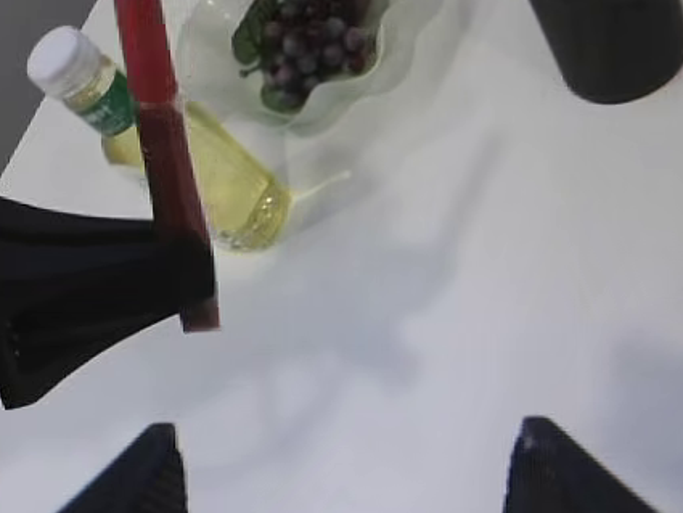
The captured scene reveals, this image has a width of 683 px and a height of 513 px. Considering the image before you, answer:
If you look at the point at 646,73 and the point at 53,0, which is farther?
the point at 53,0

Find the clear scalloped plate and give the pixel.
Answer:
[405, 21]

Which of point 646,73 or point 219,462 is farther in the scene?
point 219,462

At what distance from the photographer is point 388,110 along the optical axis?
0.60m

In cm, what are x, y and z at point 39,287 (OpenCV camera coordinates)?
(-8.1, 0.8, 21.3)

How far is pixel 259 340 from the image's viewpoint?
55.5 cm

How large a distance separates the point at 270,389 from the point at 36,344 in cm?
31.7

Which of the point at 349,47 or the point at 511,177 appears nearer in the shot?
the point at 511,177

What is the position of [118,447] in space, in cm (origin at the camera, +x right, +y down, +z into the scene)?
(-16.3, 14.0, 57.8)

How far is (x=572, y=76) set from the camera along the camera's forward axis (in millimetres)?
497

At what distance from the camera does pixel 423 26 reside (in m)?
0.62

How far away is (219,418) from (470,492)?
0.629 ft

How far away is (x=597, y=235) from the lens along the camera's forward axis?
462 millimetres

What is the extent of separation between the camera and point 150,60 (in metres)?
0.21

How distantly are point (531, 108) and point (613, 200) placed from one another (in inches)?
3.78

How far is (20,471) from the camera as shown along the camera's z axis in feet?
2.03

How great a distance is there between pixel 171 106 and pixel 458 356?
301mm

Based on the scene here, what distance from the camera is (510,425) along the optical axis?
1.428 feet
